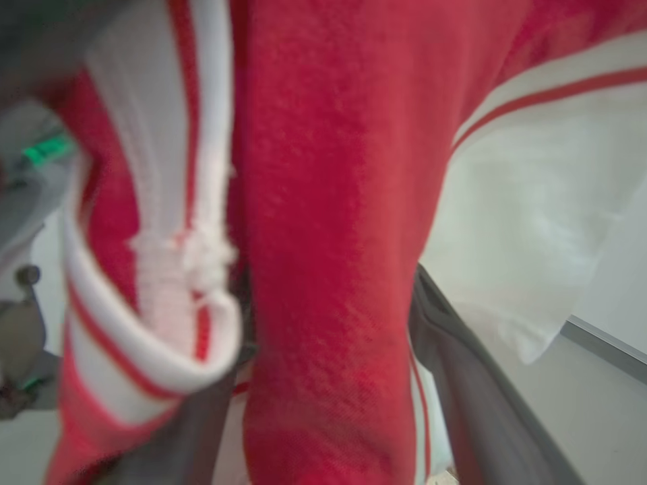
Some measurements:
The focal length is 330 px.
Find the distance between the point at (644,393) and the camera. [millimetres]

619 millimetres

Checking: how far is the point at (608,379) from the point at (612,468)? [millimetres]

191 millimetres

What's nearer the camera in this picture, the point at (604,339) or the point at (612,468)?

The point at (612,468)

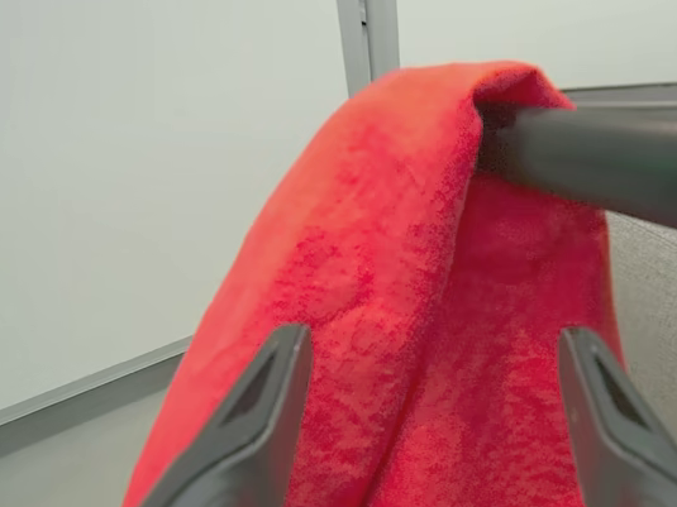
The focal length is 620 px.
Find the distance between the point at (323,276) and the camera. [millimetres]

122 millimetres

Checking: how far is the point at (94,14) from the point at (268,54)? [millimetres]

185 millimetres

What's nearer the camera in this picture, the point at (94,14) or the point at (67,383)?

The point at (94,14)

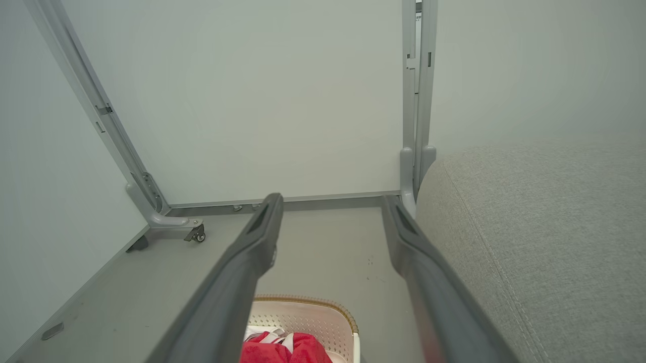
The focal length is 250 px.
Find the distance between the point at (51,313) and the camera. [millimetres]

596 millimetres

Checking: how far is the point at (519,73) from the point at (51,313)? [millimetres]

1369 millimetres

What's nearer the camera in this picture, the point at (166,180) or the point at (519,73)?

The point at (519,73)

